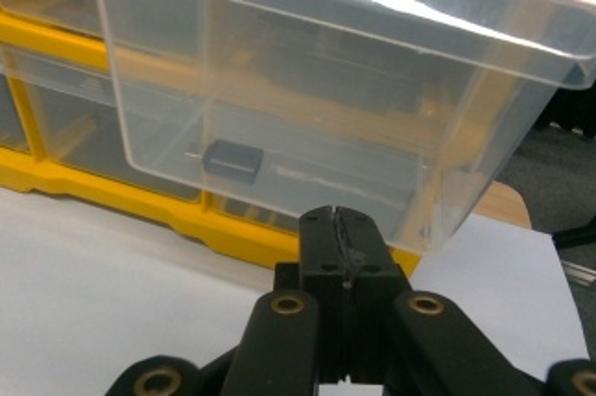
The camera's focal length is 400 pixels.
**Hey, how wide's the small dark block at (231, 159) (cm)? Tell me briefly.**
Probably around 1.9 centimetres.

